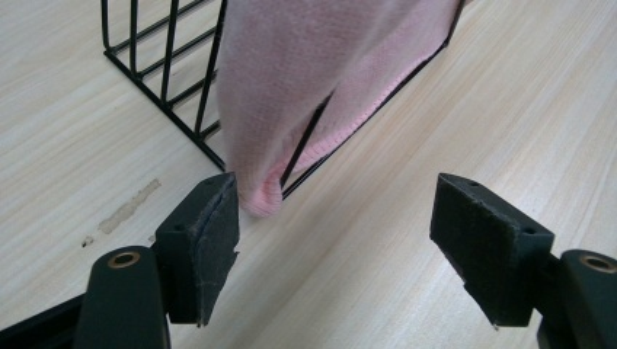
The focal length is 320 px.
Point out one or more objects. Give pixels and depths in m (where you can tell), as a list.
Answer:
- black wire rack (159, 71)
- pink cloth (320, 80): 0.089 m

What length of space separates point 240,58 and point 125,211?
5.23 inches

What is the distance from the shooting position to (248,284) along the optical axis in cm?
16.8

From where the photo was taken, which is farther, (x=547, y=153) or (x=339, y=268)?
(x=547, y=153)

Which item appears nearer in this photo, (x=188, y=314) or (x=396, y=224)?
(x=188, y=314)

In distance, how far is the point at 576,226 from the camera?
194 mm

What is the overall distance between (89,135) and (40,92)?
1.98 inches

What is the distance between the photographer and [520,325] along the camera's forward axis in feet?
0.240

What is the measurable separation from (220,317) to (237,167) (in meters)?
0.083

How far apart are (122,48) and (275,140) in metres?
0.179

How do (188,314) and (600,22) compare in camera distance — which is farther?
(600,22)

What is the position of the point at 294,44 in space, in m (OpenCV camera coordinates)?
(-0.004, -0.033, 0.080)

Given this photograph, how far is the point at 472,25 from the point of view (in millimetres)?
256

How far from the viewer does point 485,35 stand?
0.826 feet

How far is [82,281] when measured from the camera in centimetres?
16.3

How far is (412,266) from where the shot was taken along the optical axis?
178 mm

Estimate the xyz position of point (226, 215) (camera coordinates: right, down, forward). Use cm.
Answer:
(-2.3, 1.2, 8.9)

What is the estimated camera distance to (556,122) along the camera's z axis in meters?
0.224
